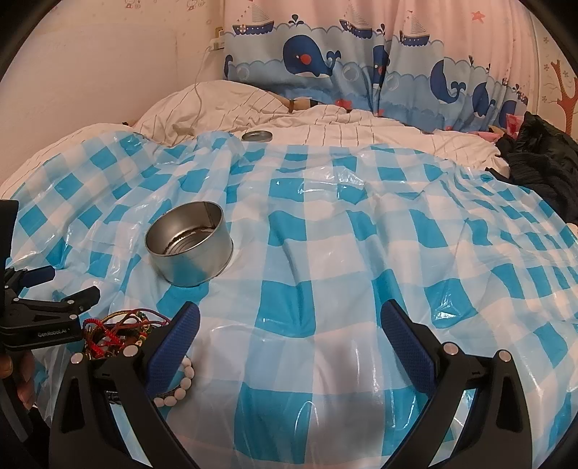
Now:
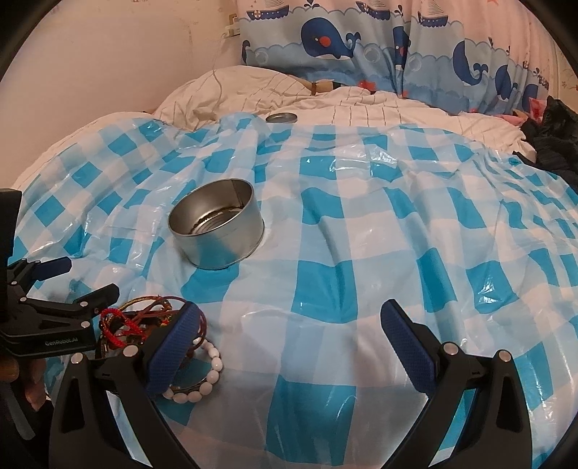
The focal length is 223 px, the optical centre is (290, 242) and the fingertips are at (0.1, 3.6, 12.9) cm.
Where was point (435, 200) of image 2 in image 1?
[396, 222]
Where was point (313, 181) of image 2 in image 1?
[280, 203]
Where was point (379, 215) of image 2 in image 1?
[340, 238]
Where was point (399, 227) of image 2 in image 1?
[358, 249]
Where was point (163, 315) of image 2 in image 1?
[140, 327]
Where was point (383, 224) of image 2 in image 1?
[343, 246]
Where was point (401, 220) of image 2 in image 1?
[360, 242]
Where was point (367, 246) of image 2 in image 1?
[326, 268]
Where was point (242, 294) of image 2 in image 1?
[211, 311]
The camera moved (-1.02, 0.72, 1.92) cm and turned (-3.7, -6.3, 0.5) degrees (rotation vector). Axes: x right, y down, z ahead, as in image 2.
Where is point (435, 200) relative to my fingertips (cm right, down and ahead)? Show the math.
In image 1: (396, 222)
Lens distortion: too large to triangulate
Depth ~ 21.5 cm
Right of the camera ~ 16.7 cm
Down from the camera ~ -4.9 cm
Offset = (right, down, depth) - fingertips = (16.7, -4.9, 21.5) - (0.1, 3.6, 12.9) = (16.6, -8.5, 8.6) cm
Is that point where the fingertips would close? no
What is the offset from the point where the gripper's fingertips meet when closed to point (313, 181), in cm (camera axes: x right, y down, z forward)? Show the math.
In image 1: (280, 203)
Lens distortion: small
Corrected for the turn = (280, 203) rotated by (3.7, 6.3, -0.5) degrees = (304, 188)
Shift in x = 304 - 313 = -9 px, too small to triangulate
Depth ~ 29.4 cm
Right of the camera ~ 3.1 cm
Down from the camera ~ -8.3 cm
Offset = (right, down, depth) - fingertips = (3.1, -8.3, 29.4) - (0.1, 3.6, 12.9) = (3.0, -11.9, 16.5) cm
Is that point where the fingertips would close? no
